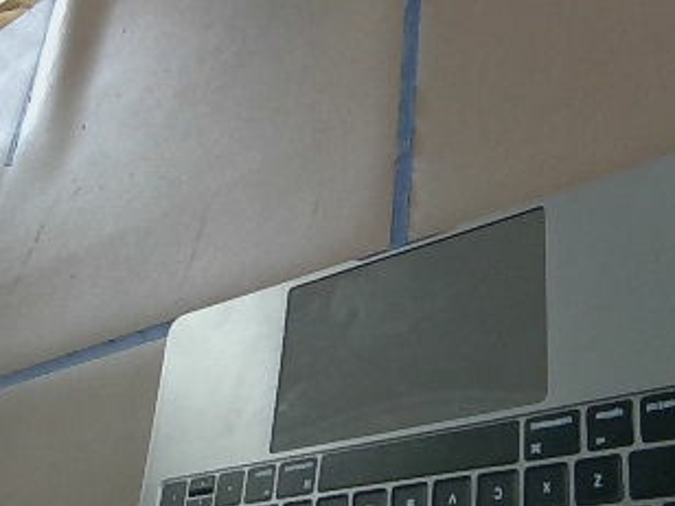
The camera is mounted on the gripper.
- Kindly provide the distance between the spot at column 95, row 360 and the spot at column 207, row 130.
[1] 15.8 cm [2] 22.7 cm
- [1]
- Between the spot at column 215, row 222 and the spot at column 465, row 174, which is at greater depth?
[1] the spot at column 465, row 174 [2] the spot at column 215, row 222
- [2]
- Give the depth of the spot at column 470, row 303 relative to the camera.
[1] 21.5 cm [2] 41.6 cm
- [2]
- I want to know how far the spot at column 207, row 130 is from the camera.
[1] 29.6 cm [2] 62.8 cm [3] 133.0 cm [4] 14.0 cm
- [2]
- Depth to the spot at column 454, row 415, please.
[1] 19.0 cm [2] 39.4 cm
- [2]
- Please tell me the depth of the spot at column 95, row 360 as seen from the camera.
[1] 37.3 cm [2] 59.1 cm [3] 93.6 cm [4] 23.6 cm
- [2]
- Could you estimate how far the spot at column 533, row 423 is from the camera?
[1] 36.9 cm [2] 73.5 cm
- [1]
